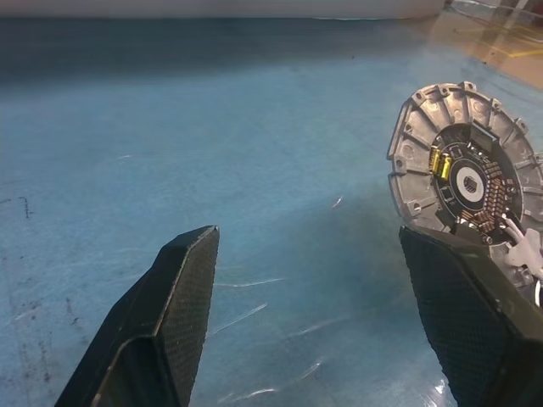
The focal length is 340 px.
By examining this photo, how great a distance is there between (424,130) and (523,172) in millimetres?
61

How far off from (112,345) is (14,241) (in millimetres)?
138

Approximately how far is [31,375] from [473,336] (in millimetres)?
144

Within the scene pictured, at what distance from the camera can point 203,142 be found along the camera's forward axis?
0.779 feet

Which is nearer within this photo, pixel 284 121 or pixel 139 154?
pixel 139 154

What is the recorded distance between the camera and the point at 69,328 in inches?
5.32

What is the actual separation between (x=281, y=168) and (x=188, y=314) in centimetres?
16.6

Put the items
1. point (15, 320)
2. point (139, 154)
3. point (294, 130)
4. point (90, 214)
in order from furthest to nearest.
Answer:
point (294, 130) → point (139, 154) → point (90, 214) → point (15, 320)

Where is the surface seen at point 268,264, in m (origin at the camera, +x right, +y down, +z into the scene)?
(-0.002, 0.031, 0.174)

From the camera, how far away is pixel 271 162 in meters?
0.235

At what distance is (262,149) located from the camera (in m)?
0.245

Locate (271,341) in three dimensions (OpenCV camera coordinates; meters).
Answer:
(0.000, 0.060, 0.145)

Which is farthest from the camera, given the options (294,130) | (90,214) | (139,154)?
(294,130)

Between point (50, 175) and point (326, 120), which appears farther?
point (326, 120)

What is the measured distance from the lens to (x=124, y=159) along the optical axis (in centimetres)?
21.1

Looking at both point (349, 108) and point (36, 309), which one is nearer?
point (36, 309)

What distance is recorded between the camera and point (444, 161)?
151 millimetres

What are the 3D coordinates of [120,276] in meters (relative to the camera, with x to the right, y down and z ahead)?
(-0.070, 0.034, 0.154)

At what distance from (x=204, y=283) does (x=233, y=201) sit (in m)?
0.113

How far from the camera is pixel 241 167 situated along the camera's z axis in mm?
226

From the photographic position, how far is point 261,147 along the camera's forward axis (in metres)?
0.245

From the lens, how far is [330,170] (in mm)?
241

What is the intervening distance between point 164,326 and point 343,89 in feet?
1.084
